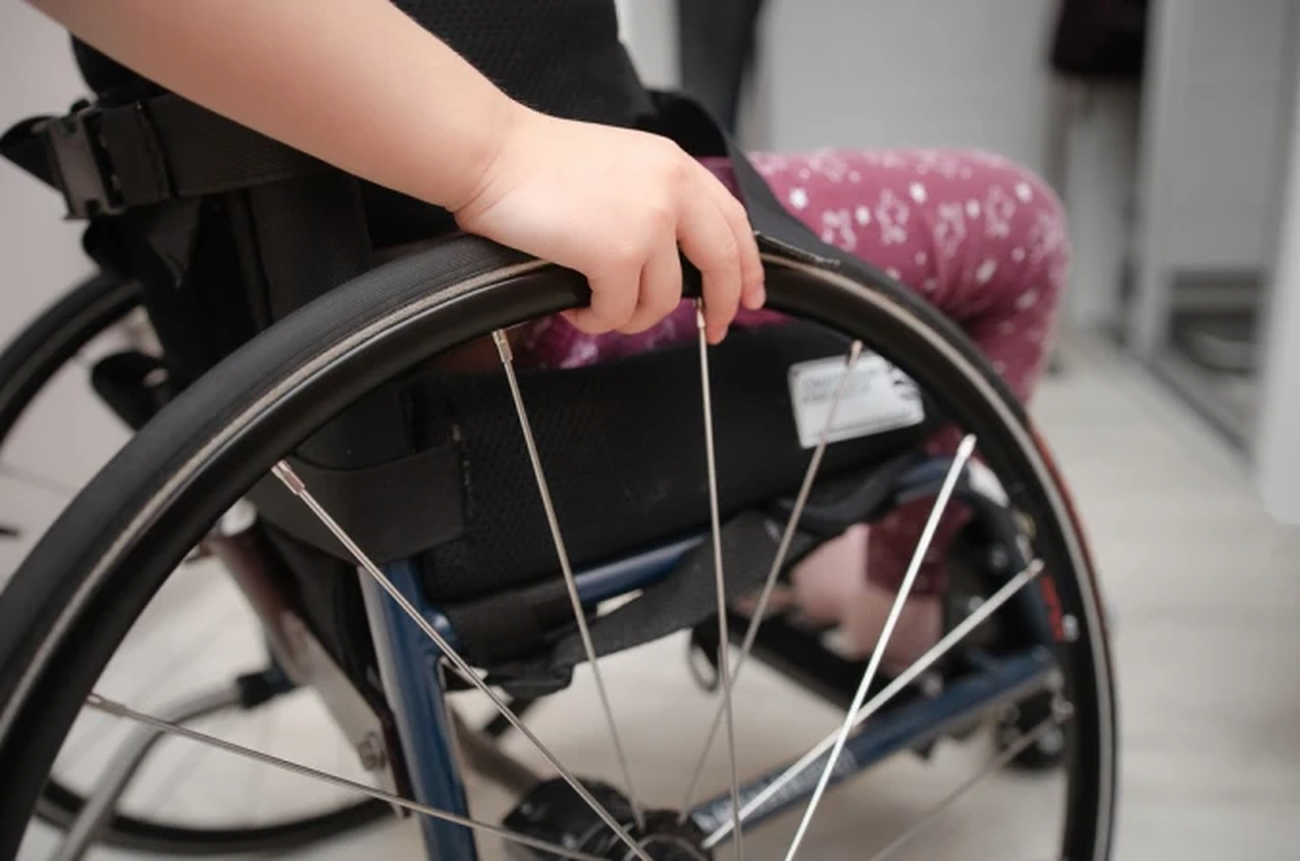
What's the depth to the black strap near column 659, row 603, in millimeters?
633 millimeters from the camera.
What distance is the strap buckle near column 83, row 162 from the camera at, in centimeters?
About 58.3 centimeters.
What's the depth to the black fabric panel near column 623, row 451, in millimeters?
The camera is 625 millimeters from the black fabric panel near column 623, row 451.
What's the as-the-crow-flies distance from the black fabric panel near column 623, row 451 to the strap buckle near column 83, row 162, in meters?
About 0.252 meters, straight-line.
